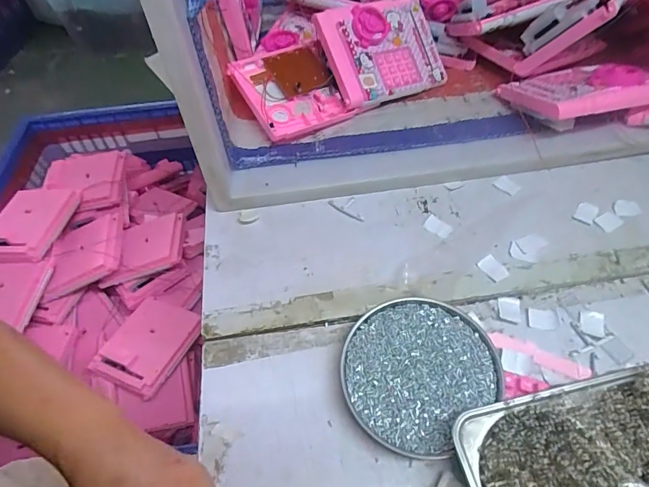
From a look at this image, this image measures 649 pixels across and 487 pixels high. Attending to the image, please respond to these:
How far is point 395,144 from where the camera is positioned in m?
0.535

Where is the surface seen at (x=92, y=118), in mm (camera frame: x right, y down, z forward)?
(-580, -311, 1075)

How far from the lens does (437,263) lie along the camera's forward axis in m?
0.452

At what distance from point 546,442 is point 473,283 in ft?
0.531

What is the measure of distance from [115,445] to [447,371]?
267 mm

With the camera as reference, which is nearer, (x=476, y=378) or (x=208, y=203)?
(x=476, y=378)

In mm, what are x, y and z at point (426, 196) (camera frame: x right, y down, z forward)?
(122, -57, 511)

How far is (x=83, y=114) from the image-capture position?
1058 millimetres

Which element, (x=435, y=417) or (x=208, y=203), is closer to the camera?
(x=435, y=417)

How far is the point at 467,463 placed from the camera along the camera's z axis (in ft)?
1.048

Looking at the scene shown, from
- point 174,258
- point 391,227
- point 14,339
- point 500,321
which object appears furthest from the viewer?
point 174,258

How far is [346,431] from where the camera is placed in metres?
0.372

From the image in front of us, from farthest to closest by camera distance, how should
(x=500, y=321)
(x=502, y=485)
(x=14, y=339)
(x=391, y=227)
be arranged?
(x=391, y=227) > (x=500, y=321) > (x=14, y=339) > (x=502, y=485)

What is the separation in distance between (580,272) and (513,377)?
14.1cm

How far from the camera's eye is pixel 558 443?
1.035ft

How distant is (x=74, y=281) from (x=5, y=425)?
19.23 inches

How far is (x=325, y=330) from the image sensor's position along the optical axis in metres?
0.425

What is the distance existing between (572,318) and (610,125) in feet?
0.863

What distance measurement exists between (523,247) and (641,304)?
120 millimetres

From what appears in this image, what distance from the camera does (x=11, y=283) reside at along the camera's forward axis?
0.767 m

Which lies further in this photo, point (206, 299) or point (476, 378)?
point (206, 299)

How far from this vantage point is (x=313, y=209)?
51.1 centimetres

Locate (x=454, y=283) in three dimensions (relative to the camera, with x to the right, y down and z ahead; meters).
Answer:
(0.133, 0.041, 0.439)
